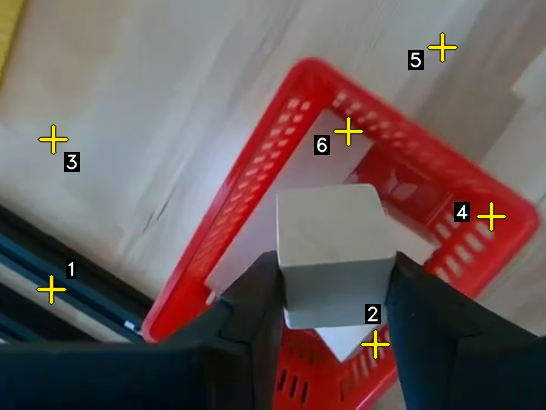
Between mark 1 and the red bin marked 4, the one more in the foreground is the red bin marked 4.
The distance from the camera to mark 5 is 17.4cm.
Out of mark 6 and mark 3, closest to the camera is mark 6.
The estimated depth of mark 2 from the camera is 18.4cm.
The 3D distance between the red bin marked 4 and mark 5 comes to 8.6cm.
